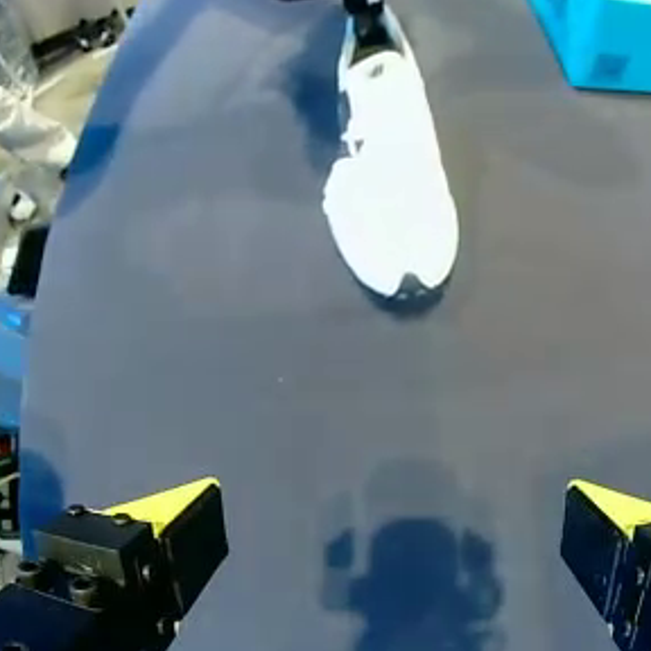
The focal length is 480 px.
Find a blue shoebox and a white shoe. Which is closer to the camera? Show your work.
Blue shoebox: pixel (618, 44), depth ≈ 42.6 cm
White shoe: pixel (392, 213), depth ≈ 35.7 cm
Comparison: 35.7 < 42.6
Closer to the camera: white shoe
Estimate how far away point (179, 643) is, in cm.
30.9
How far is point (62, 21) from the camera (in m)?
1.644
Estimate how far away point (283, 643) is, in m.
0.312
